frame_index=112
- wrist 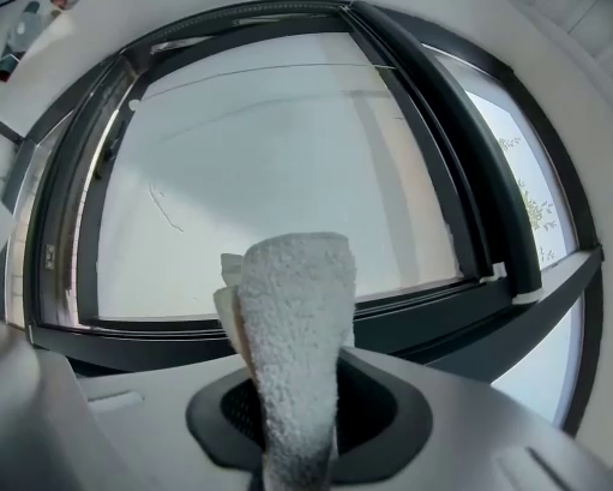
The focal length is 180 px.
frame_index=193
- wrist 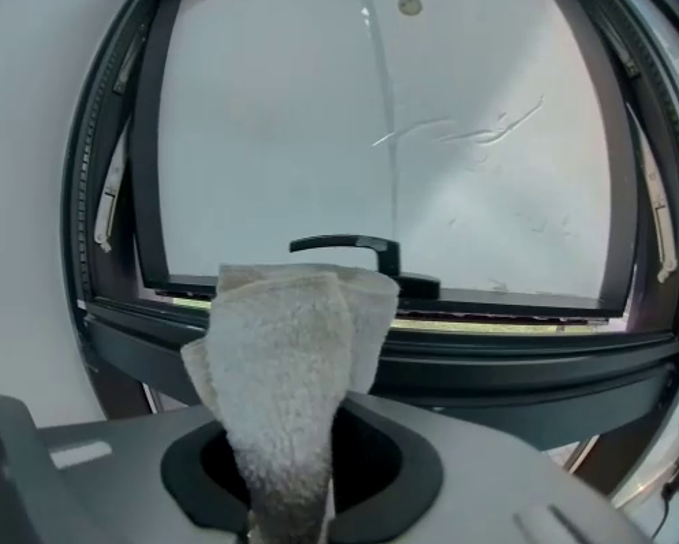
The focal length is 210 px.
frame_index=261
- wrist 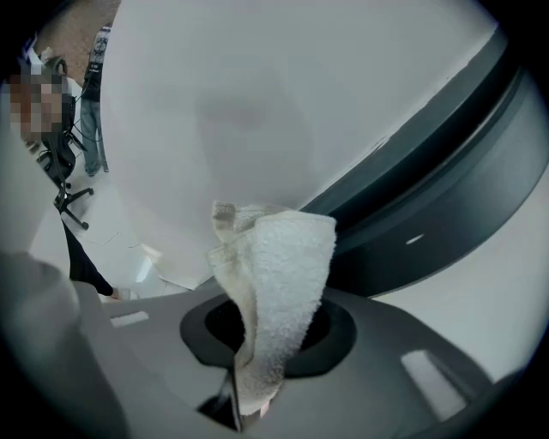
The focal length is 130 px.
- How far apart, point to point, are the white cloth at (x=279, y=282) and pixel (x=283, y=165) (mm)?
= 90
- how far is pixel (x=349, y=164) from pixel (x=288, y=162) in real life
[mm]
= 52
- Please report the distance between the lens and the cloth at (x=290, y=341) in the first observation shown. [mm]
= 70
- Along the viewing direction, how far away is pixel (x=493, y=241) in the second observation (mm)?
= 224
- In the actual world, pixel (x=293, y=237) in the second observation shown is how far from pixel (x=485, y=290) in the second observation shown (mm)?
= 248
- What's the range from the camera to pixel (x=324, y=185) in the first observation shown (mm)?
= 246
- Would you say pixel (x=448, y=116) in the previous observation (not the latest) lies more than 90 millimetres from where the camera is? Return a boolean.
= true
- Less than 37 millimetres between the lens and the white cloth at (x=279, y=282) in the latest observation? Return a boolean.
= false
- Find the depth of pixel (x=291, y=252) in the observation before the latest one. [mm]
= 256
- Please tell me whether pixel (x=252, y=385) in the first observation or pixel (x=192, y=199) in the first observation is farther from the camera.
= pixel (x=192, y=199) in the first observation
